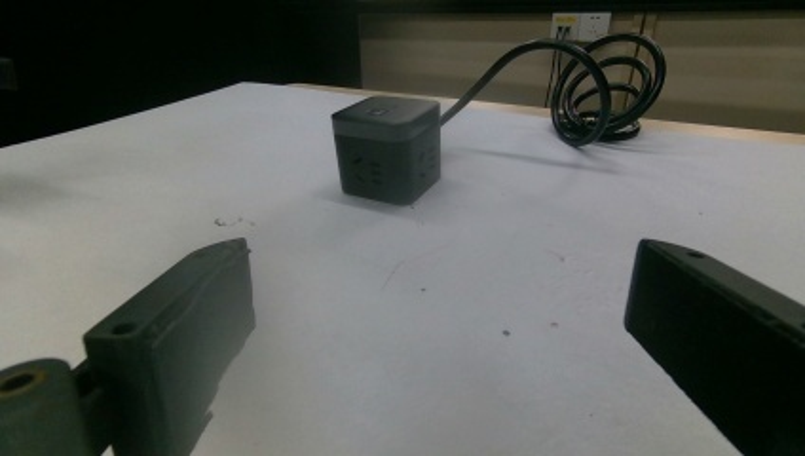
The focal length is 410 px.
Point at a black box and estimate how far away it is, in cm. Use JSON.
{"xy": [386, 130], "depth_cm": 25.4}
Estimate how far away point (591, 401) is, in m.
0.147
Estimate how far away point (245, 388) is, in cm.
16.2
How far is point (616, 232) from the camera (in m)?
0.235
